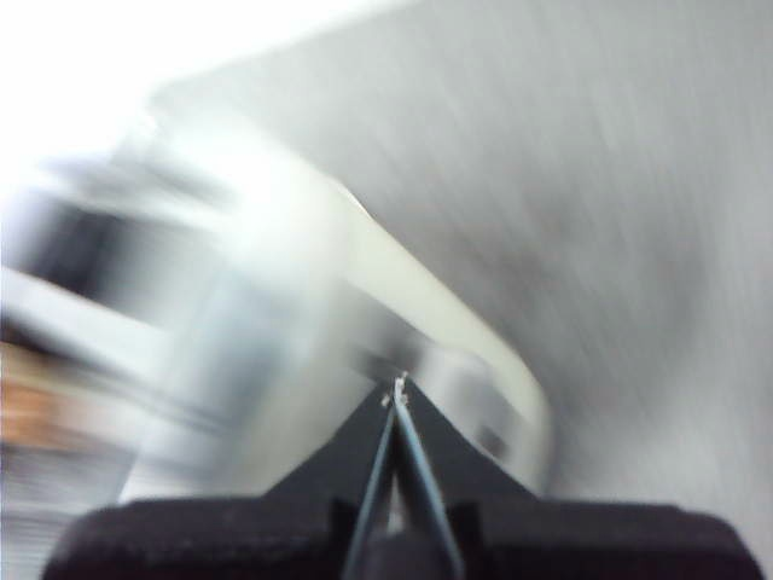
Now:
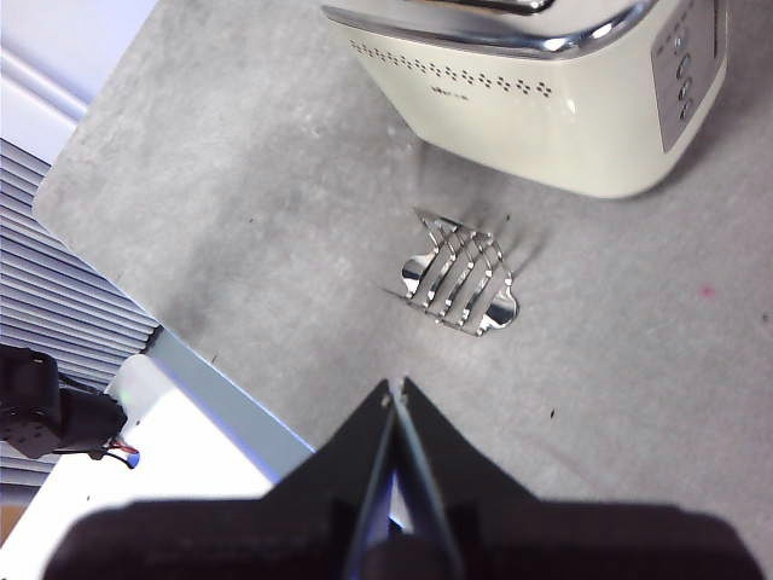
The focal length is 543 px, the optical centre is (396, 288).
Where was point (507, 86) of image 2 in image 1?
out of view
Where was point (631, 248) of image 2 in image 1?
out of view
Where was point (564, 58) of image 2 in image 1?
out of view
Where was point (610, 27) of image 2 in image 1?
out of view
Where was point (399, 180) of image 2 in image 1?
hidden
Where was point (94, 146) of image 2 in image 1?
out of view
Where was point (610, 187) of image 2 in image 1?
out of view
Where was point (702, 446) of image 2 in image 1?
out of view
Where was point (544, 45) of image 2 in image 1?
out of view
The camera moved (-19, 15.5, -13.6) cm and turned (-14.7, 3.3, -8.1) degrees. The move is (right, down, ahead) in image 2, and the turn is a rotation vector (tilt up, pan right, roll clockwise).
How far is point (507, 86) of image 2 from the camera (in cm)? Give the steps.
In image 1: out of view, so can't triangulate
Estimated depth ≈ 32.6 cm
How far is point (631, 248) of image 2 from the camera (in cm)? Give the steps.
In image 1: out of view, so can't triangulate
Estimated depth ≈ 40.5 cm
